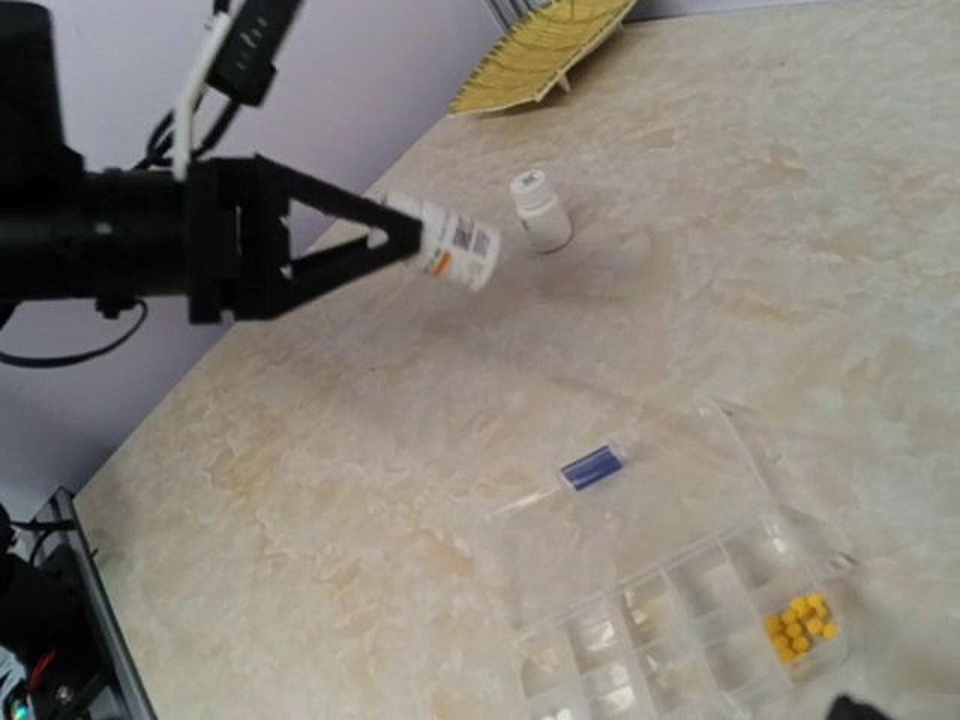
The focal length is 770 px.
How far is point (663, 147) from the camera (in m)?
0.529
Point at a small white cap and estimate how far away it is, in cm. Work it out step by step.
Position in the image: (531, 188)
Edge pixels: (513, 197), (547, 182)
Apparent size = sqrt((547 - 513)^2 + (197 - 182)^2) = 37 px
Real size ≈ 2.4 cm
Depth = focal length * real size / apparent size = 770 * 2.4 / 37 = 49.9 cm
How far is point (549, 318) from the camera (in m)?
0.465
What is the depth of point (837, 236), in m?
0.379
